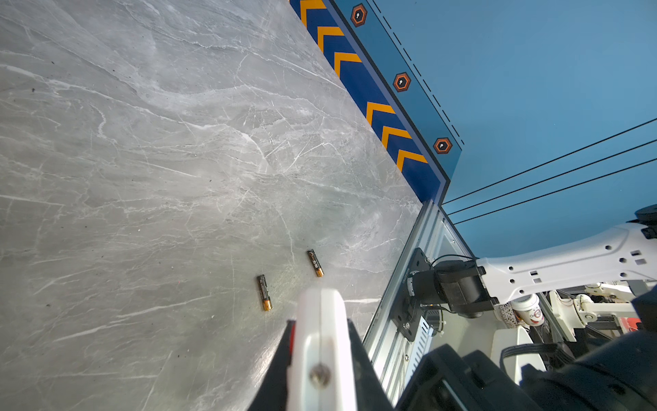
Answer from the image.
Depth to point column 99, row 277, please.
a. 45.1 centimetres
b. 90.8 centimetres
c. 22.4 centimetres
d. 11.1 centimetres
c
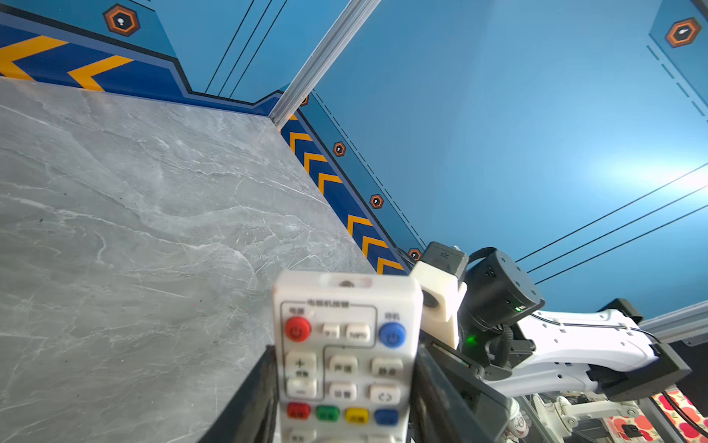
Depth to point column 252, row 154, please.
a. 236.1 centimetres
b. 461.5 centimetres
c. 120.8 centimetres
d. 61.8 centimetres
d
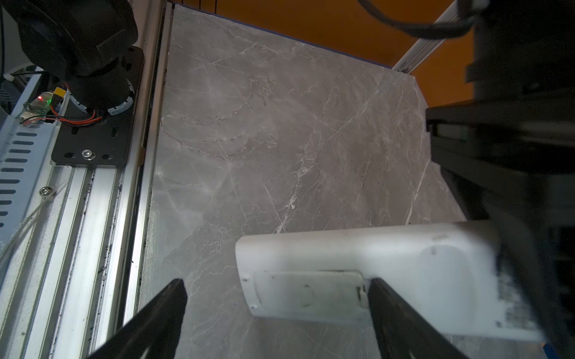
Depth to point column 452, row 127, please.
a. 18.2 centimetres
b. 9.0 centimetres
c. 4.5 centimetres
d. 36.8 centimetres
b
